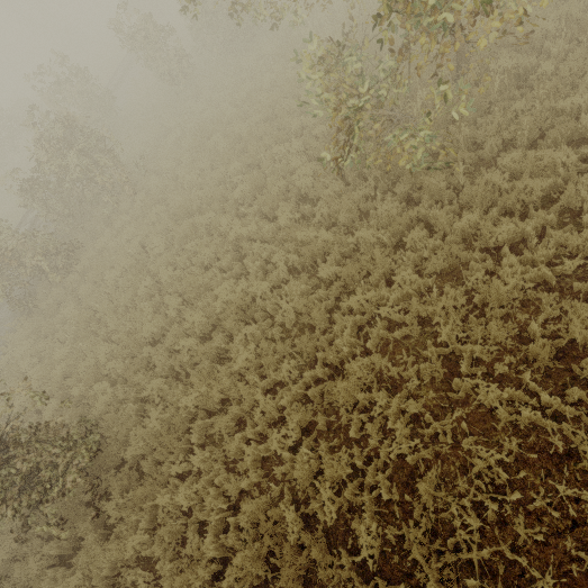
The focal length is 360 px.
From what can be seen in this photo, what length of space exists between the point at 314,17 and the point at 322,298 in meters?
15.2

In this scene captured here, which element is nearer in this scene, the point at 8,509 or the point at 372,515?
the point at 372,515

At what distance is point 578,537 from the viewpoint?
13.3 feet

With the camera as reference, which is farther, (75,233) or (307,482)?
(75,233)

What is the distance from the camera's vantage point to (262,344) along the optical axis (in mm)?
7336

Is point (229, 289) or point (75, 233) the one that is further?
point (75, 233)

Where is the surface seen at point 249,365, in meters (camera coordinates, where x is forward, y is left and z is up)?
(7.45, 0.90, -1.47)

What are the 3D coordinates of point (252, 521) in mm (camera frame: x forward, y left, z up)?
(6074, 671, -3755)

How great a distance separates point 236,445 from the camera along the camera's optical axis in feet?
22.0

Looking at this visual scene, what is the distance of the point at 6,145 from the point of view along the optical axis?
1041 inches

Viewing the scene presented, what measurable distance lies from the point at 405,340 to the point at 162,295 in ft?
23.9

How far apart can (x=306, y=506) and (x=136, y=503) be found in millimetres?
3432

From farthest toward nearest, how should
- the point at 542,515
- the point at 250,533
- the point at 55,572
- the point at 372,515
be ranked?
the point at 55,572 → the point at 250,533 → the point at 372,515 → the point at 542,515

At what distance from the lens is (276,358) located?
7251 millimetres

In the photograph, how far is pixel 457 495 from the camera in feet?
14.9

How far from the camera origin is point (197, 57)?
2152cm

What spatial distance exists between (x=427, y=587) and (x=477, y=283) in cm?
448

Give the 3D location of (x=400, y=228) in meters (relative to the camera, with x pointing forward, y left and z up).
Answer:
(7.27, -2.21, 1.35)

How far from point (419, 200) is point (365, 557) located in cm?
666

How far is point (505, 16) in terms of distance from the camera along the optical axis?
4.29 m

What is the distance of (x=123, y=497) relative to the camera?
24.9 ft

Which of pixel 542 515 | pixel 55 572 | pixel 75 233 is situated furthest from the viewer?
pixel 75 233
